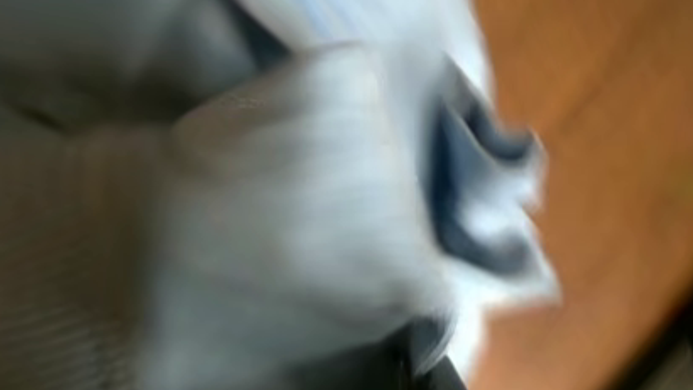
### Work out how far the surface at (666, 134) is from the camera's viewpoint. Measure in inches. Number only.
9.3

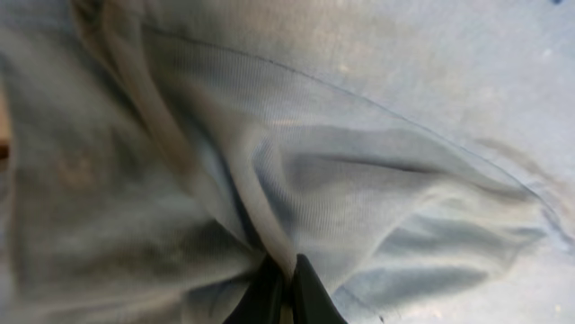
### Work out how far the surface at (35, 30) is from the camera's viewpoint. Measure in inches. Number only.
3.3

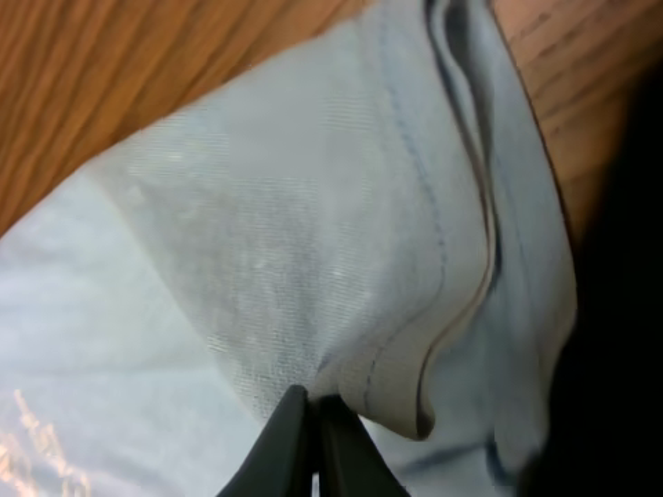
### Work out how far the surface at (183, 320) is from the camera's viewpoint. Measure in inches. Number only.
6.1

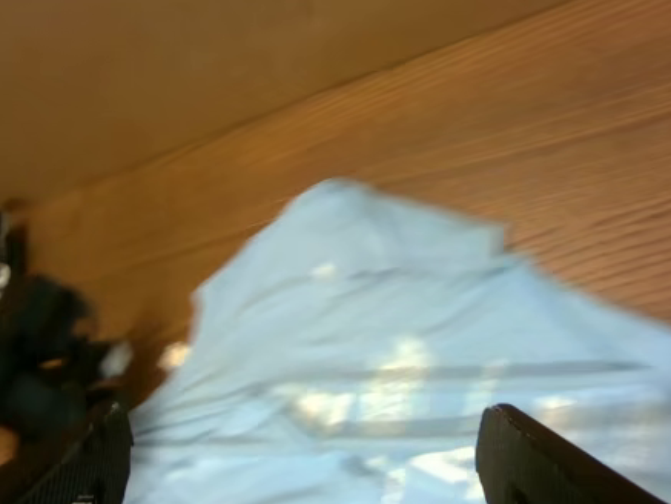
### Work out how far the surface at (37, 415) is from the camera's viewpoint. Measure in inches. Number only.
15.8

